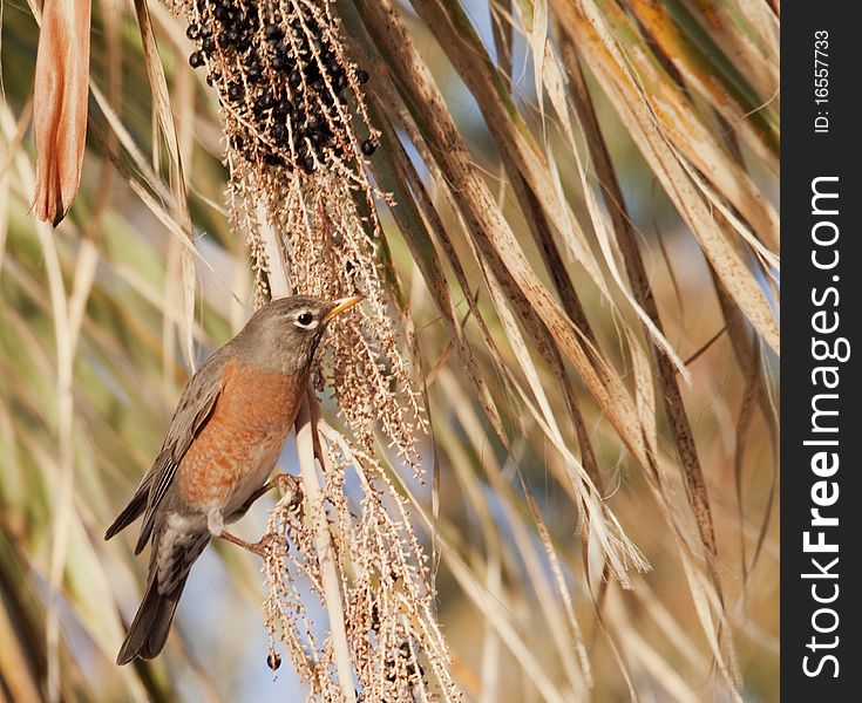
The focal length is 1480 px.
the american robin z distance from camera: 81.7 cm
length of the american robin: 22.5 cm
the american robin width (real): 7.2 cm
